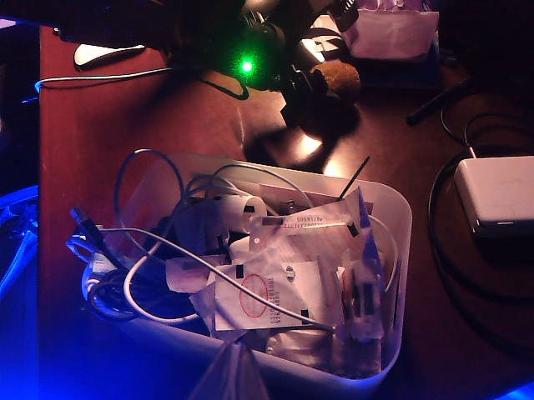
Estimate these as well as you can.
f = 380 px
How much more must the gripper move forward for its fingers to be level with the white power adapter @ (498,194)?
Roughly 245 mm.
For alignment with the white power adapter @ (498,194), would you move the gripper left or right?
Right.
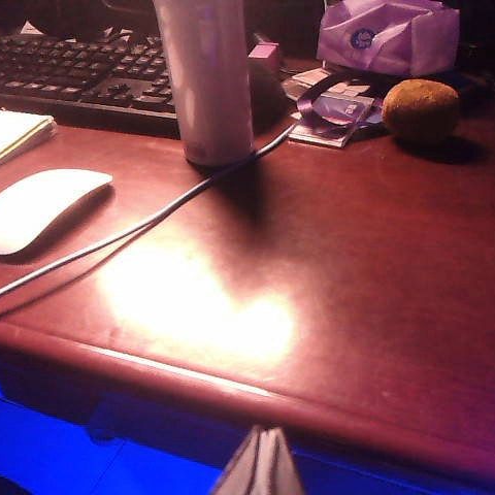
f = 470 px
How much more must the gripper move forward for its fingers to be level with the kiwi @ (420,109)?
Roughly 362 mm.
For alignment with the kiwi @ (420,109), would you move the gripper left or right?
Right.
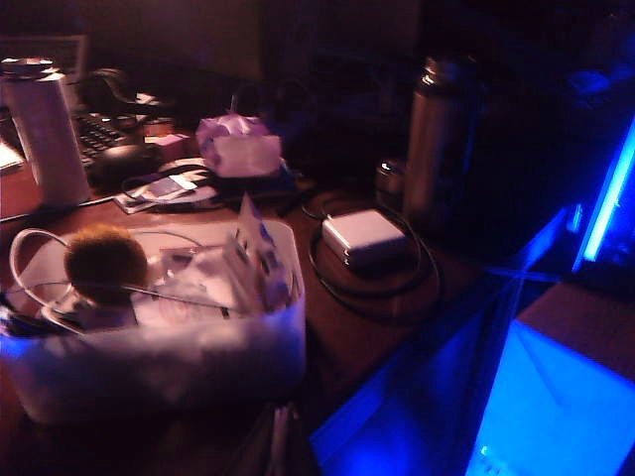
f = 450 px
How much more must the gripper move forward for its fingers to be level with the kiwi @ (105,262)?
Roughly 224 mm.
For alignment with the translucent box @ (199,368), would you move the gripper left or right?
Left.
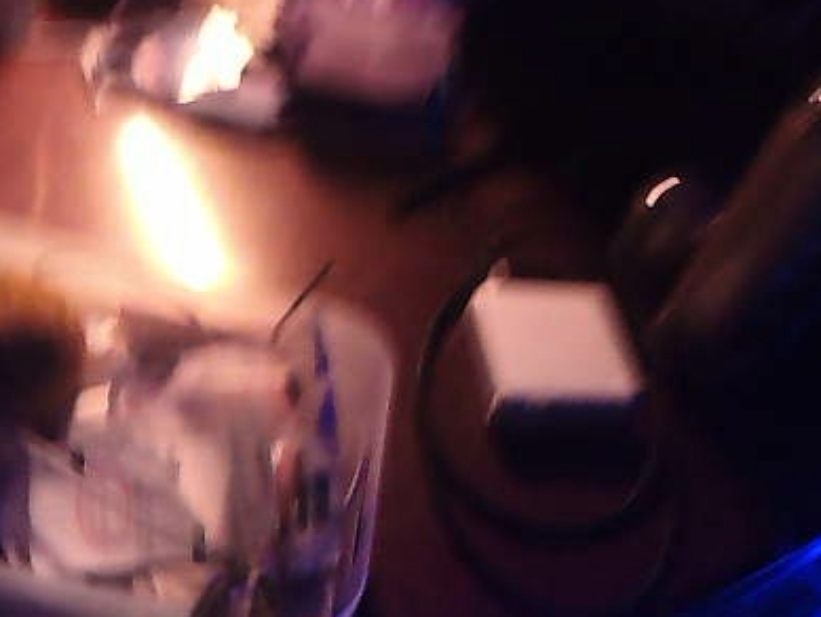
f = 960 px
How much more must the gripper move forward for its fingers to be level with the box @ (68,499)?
Roughly 191 mm.
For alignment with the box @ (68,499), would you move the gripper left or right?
Left.
